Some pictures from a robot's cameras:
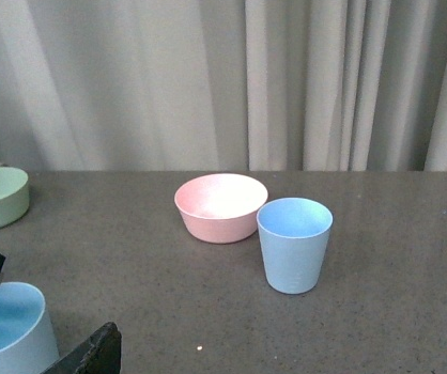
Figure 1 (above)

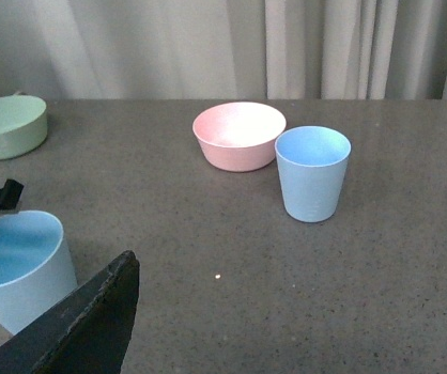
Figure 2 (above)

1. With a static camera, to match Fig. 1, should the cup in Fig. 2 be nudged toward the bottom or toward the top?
Toward the bottom
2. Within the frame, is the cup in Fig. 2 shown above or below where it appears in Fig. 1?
Above
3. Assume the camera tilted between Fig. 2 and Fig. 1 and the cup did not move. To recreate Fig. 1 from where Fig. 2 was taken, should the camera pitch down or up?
Up
